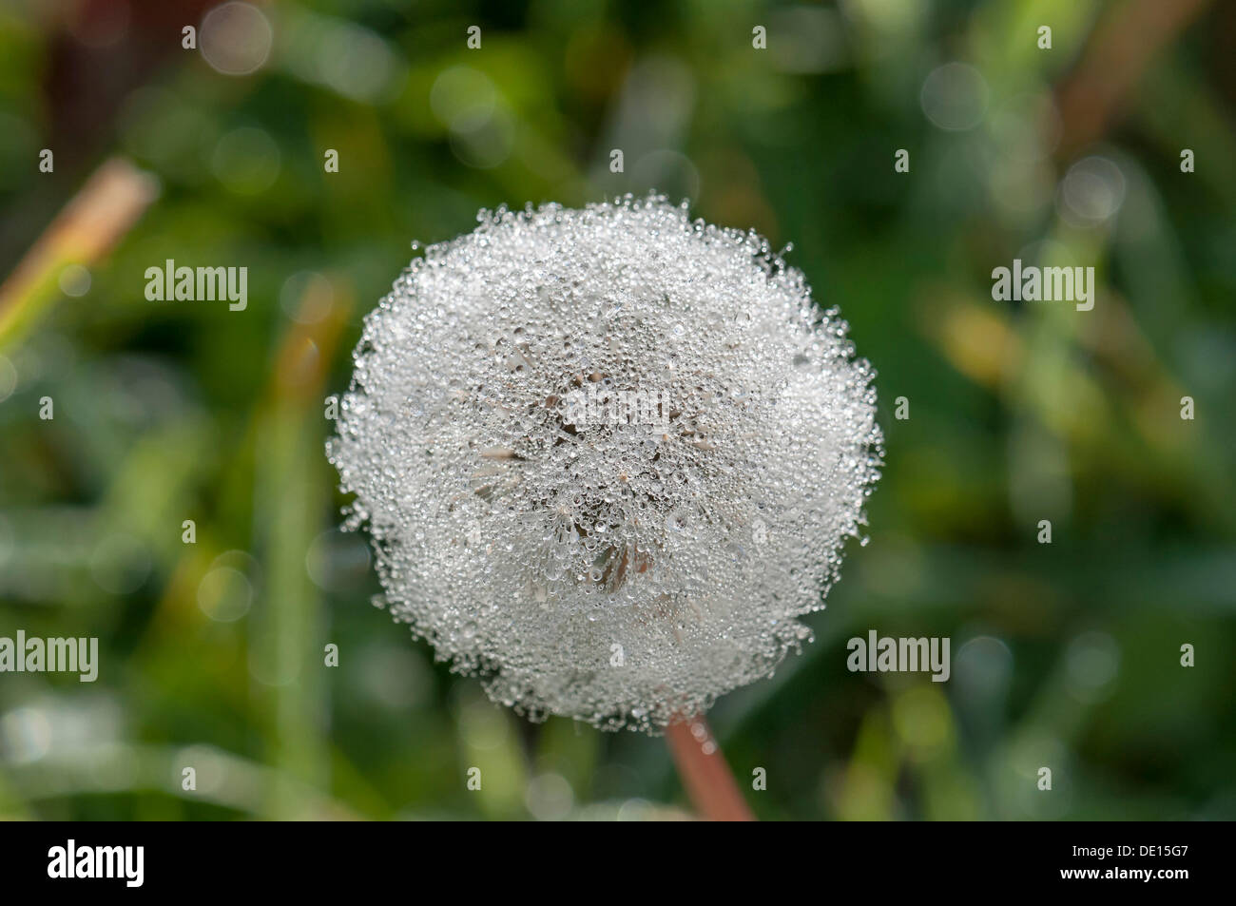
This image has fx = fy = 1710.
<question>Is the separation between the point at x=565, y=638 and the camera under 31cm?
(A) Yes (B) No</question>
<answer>(A)</answer>
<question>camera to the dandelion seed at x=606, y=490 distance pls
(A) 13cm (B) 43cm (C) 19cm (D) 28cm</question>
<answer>(A)</answer>
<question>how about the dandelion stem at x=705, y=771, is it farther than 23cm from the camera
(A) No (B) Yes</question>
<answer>(A)</answer>
